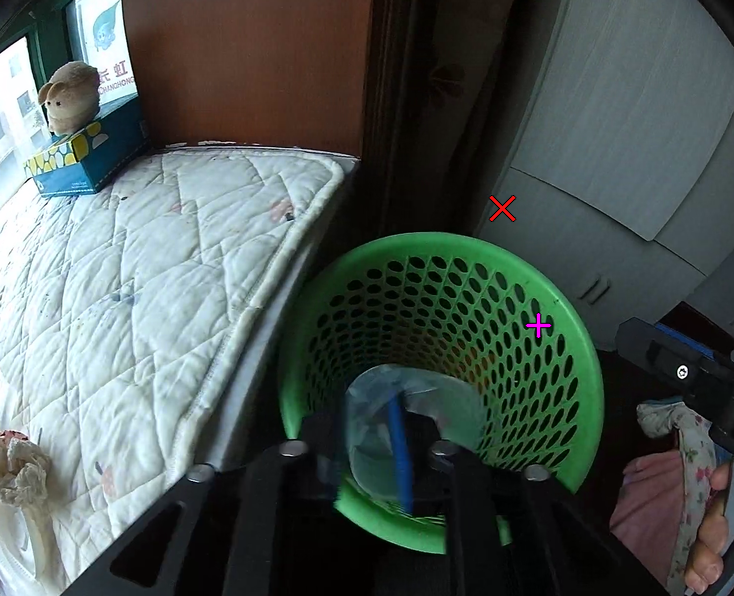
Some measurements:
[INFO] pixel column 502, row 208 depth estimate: 0.528 m
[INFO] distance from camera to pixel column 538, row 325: 0.278 m
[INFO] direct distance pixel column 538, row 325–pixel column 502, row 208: 0.331 m
